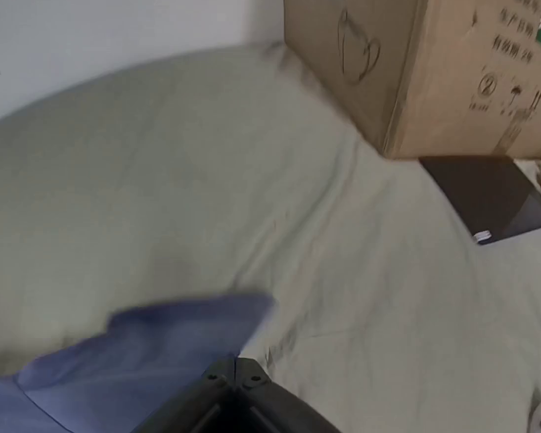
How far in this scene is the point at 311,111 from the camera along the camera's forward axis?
47.5cm

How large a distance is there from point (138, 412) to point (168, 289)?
0.409 ft

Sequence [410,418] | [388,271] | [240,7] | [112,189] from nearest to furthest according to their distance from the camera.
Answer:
1. [410,418]
2. [388,271]
3. [112,189]
4. [240,7]

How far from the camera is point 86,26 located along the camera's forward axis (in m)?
0.572

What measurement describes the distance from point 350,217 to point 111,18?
816 millimetres

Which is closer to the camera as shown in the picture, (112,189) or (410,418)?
(410,418)

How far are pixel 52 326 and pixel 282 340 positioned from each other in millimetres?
249

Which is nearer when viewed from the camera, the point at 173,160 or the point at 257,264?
the point at 257,264

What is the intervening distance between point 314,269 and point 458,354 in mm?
179

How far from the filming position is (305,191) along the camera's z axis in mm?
349

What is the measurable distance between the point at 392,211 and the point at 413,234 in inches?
1.54

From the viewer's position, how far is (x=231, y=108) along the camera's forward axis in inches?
18.90

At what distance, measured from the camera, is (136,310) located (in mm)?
247

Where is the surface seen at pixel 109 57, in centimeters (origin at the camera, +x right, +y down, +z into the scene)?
(-46.0, -49.4, 66.6)

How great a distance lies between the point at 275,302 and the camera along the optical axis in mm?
259

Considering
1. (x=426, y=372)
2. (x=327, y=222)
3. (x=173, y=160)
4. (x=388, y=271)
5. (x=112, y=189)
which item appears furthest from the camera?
(x=173, y=160)

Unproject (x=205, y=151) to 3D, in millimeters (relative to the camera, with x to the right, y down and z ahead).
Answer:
(-94, -97, 401)

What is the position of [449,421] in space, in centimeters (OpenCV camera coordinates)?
(17.8, 18.2, 18.3)

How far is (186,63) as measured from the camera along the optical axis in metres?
0.653

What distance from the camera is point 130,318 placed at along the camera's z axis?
0.240 metres

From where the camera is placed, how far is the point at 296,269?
0.924ft

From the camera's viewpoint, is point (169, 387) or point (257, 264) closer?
point (169, 387)

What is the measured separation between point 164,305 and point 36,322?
164 millimetres
